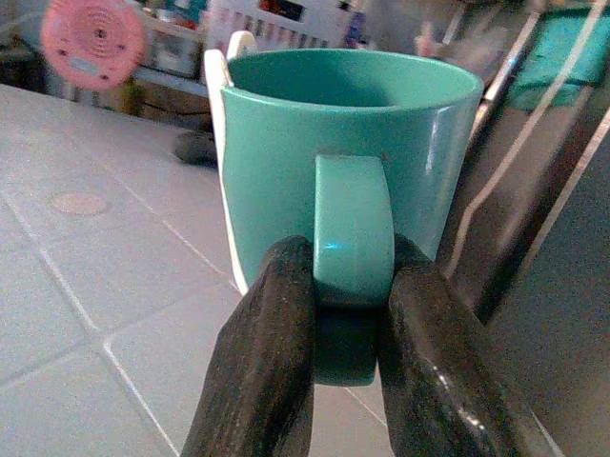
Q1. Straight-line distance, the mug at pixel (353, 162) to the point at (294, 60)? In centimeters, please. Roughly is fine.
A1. It's about 9 centimeters.

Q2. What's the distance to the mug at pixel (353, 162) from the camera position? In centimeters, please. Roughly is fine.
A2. Looks like 9 centimeters.

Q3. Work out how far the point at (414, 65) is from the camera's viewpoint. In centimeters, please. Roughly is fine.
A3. I'd say 15 centimeters.

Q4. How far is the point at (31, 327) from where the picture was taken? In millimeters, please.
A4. It's 226 millimeters away.

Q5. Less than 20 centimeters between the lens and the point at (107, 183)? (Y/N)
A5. N

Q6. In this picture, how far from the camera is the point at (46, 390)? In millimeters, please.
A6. Depth: 195 millimeters.

